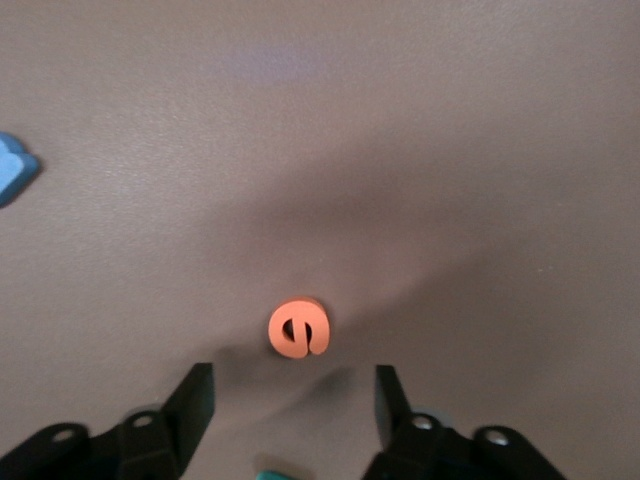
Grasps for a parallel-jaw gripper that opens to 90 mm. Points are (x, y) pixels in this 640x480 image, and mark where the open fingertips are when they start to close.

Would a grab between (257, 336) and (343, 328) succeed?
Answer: Yes

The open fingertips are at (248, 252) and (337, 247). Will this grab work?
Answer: No

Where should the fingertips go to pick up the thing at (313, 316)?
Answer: [[246, 327], [353, 323]]

